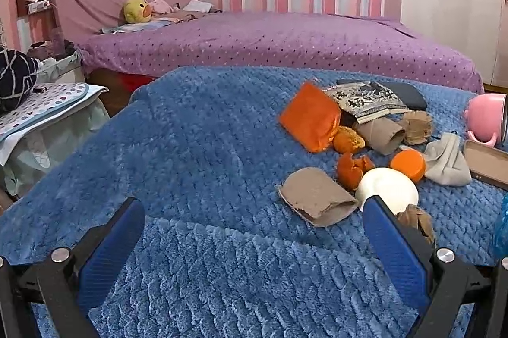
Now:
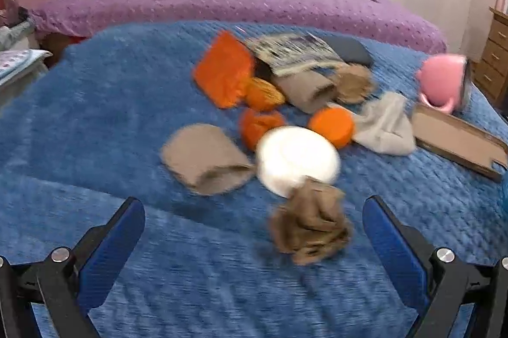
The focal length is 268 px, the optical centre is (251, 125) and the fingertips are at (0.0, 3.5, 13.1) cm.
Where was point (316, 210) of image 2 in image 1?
[418, 228]
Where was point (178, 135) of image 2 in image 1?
[288, 177]
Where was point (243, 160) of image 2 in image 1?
[351, 196]
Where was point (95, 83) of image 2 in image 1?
[181, 125]
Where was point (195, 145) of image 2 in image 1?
[308, 186]
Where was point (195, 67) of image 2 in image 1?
[278, 113]
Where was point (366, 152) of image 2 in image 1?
[434, 185]
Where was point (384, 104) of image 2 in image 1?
[444, 144]
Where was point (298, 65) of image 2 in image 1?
[374, 112]
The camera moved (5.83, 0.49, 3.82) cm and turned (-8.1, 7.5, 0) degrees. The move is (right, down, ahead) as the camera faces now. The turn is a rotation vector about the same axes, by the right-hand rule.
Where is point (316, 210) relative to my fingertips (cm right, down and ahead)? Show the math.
In image 1: (418, 228)
Lens distortion: too large to triangulate
Estimated depth ≈ 12.7 cm
Right of the camera ≈ 3.2 cm
Down from the camera ≈ 4.3 cm
From the fingertips = (right, down, depth) − fingertips = (3.2, 4.3, 12.7) − (0.0, 3.5, 13.1) = (3.2, 0.8, -0.4) cm
Between the fingers? maybe
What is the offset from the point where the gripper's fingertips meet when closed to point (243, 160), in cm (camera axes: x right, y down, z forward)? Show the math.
In image 1: (351, 196)
Lens distortion: too large to triangulate
Estimated depth ≈ 18.1 cm
Right of the camera = (x − centre x) × depth / focal length = (243 − 251) × 18.1 / 268 = -0.5 cm
Down from the camera = (y − centre y) × depth / focal length = (160 − 125) × 18.1 / 268 = 2.4 cm
From the fingertips = (right, down, depth) − fingertips = (-0.5, 2.4, 18.1) − (0.0, 3.5, 13.1) = (-0.5, -1.1, 5.0) cm
Between the fingers? no
